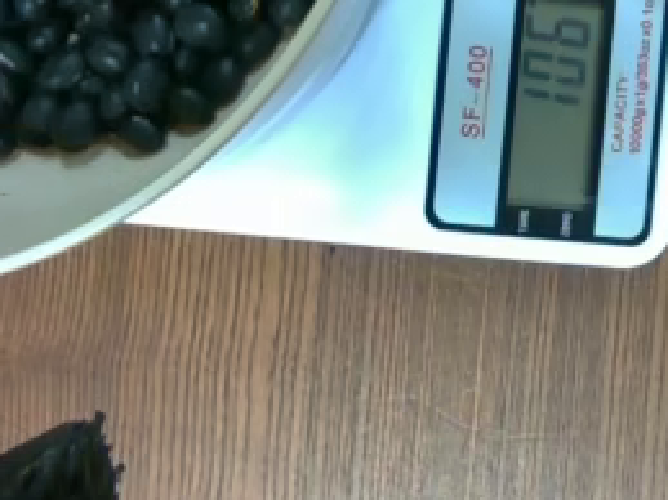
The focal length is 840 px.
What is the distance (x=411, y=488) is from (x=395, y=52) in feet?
0.378

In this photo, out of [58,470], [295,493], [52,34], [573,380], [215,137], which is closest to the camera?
[58,470]

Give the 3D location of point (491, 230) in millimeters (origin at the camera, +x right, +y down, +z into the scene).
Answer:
(38, -5, 201)

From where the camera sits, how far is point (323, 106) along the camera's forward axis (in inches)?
8.01

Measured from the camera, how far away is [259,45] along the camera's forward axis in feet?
0.603

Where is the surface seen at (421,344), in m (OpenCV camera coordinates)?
(0.024, 0.025, 0.226)

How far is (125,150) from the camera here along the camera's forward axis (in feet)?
0.626

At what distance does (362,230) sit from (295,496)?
0.079 metres

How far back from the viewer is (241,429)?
0.240 meters

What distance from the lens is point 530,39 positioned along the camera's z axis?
0.635 ft

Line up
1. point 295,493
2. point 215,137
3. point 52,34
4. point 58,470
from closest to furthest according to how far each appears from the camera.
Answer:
point 58,470
point 215,137
point 52,34
point 295,493

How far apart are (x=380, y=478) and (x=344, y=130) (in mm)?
95

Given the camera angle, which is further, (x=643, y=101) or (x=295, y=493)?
(x=295, y=493)

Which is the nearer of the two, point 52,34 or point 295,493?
point 52,34

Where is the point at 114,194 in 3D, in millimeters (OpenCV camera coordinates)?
(-42, -12, 180)

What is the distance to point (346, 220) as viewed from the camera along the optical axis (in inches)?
8.13

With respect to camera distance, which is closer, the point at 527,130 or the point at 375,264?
the point at 527,130

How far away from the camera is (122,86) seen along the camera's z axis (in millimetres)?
185

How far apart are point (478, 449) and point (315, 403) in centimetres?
4.5

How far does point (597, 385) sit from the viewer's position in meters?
0.215

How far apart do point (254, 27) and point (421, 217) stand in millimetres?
59

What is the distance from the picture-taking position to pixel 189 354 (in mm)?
242
